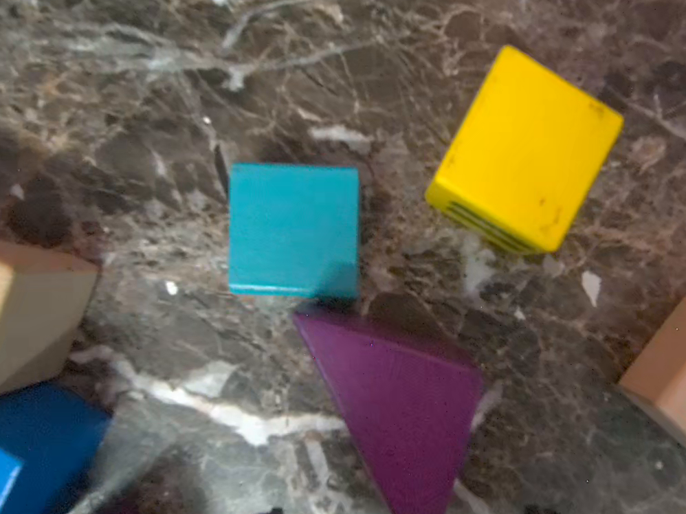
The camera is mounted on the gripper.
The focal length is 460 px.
[request] If the robot shifts sideways to the camera's right, does it go away from or toward the yellow cube at [537, 134]?
[reply] Toward.
[request] From the camera's view, which side of the yellow cube at [537, 134] faces away from the teal cube at [294, 208], right or left, so a sideways reach there won't hit the teal cube at [294, 208]?
[reply] Right.
